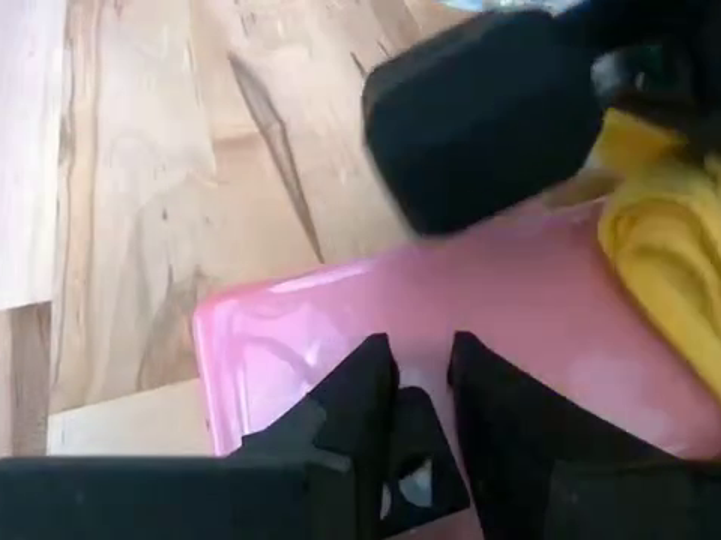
What's the depth to point (x=125, y=417)?
10.4 cm
Which is the more distant of point (x=250, y=354) and point (x=530, y=260)?
Point (x=530, y=260)
For my depth test, please say which of point (x=433, y=483) and point (x=17, y=191) is the farther object.
Point (x=17, y=191)
